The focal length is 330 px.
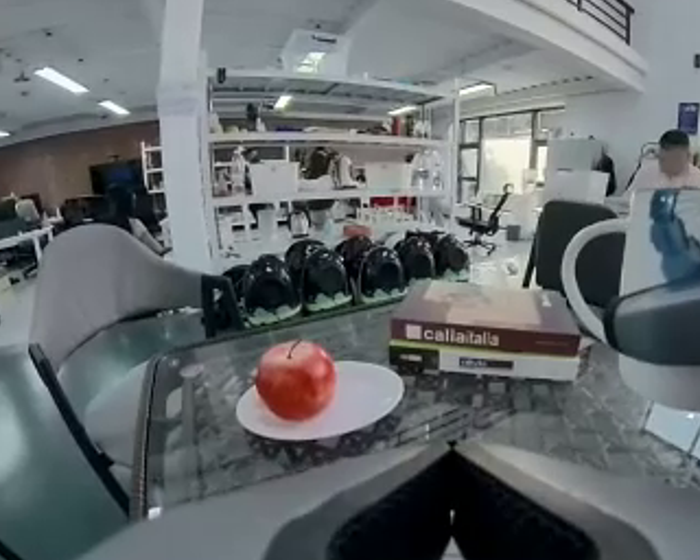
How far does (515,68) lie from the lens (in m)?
3.847

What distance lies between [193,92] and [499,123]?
17.967ft

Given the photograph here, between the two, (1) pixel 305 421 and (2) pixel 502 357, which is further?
(2) pixel 502 357

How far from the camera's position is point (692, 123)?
2457 millimetres

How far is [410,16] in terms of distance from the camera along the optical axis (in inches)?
111.43

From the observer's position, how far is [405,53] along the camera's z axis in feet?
12.616

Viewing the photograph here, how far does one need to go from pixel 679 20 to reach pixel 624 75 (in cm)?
127.2

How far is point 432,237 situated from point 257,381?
227.0cm

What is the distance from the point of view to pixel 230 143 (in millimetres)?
2228

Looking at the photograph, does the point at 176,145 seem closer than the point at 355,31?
Yes

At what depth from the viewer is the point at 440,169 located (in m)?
2.790

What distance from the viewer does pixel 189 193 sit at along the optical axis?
2.054m

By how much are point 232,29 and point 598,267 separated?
4307 mm

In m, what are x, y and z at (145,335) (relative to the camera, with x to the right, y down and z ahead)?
(-1.286, 0.339, 2.000)

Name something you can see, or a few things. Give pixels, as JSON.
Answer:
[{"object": "cup", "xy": [690, 372]}]

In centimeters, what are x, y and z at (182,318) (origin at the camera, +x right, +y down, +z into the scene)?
(-113.7, 25.4, 222.5)

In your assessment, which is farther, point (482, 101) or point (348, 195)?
point (482, 101)

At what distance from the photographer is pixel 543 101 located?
174.38 inches
